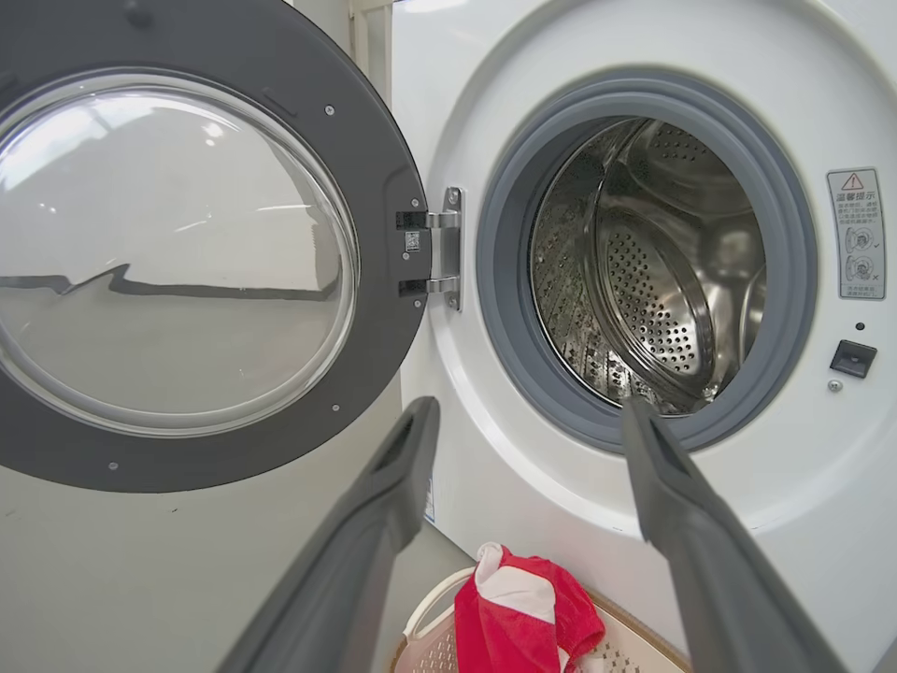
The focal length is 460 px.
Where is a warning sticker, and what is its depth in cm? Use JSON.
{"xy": [854, 185], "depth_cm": 28.5}
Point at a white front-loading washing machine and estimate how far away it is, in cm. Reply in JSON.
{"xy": [190, 258], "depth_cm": 38.6}
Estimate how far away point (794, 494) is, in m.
0.359
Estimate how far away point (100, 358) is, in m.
0.376
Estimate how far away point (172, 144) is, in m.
0.354
